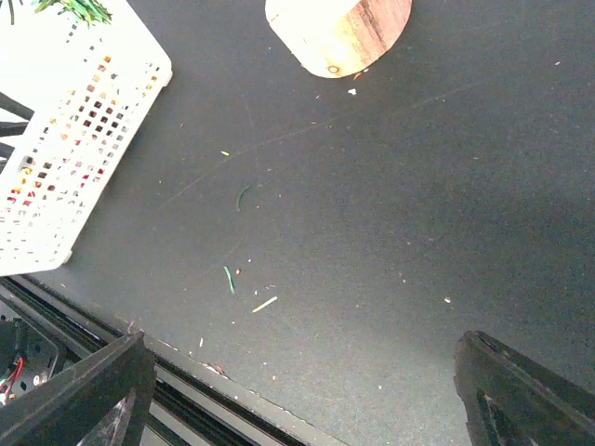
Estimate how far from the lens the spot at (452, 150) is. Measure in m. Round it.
About 0.21 metres.
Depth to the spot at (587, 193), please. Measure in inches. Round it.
About 7 inches.
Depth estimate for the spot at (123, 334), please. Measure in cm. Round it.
About 34 centimetres.
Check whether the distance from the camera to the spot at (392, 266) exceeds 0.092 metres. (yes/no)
Yes.
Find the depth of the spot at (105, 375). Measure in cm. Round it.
About 7 centimetres.
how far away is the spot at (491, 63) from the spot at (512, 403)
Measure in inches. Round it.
About 8 inches.
